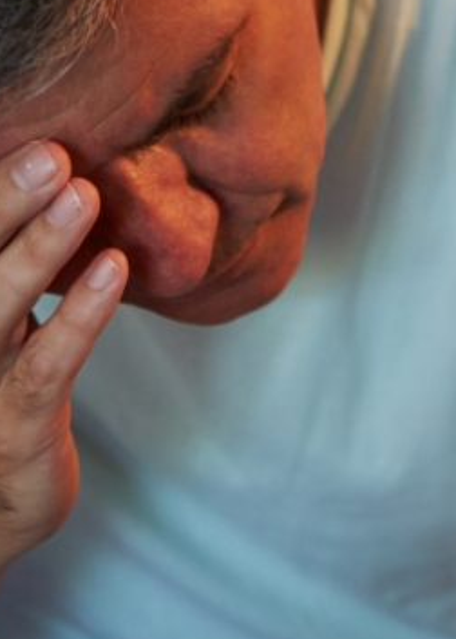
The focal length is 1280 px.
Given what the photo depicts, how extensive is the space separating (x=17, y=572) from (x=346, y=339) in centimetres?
39

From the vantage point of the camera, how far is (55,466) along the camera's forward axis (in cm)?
89

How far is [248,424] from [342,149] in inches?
9.3

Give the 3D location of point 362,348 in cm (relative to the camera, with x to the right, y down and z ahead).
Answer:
(11, 2, 102)

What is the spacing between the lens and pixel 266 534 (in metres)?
1.09

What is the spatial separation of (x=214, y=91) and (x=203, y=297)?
0.17 m

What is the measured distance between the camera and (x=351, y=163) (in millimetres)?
983

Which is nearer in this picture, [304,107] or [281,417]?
[304,107]

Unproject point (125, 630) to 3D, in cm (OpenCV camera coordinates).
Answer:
(-9, 28, 117)

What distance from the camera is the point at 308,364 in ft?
3.36

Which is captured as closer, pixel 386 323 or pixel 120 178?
pixel 120 178

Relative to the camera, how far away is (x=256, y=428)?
1043 mm

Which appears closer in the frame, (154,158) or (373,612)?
(154,158)

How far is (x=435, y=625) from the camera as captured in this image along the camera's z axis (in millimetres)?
1174

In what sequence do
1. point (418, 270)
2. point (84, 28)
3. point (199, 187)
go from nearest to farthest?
1. point (84, 28)
2. point (199, 187)
3. point (418, 270)

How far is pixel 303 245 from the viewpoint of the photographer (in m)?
0.89

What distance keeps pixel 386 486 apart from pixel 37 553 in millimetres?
320

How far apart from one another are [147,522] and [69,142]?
490 mm

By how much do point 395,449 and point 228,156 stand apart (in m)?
0.37

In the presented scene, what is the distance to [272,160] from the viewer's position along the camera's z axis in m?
0.79

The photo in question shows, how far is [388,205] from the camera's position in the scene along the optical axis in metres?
0.99

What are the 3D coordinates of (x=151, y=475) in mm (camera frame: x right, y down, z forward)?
(-65, 130, 1080)

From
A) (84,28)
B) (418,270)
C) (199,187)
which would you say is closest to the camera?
(84,28)
